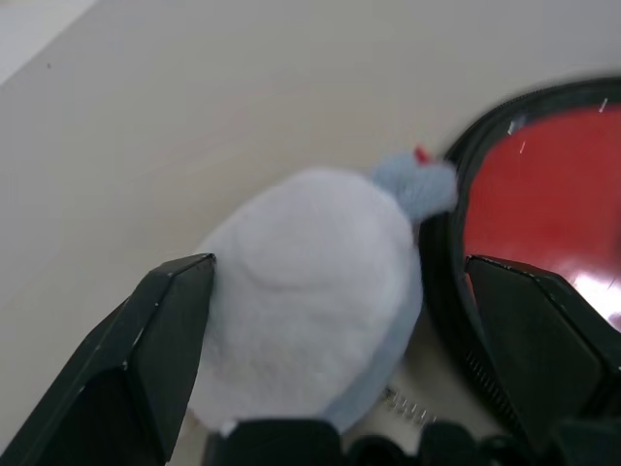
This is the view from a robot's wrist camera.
### Estimate the distance that separates the surface at (220, 333) and the small grey-white pouch @ (316, 301). Roughly is fine.
My estimate is 27 millimetres.

### What depth would a depth sensor at the camera report for the small grey-white pouch @ (316, 301)? Roughly is fine.
The small grey-white pouch @ (316, 301) sits about 91 millimetres away.

### Tell me if the surface at (415, 189) is beyond 93 millimetres from the camera.
Yes

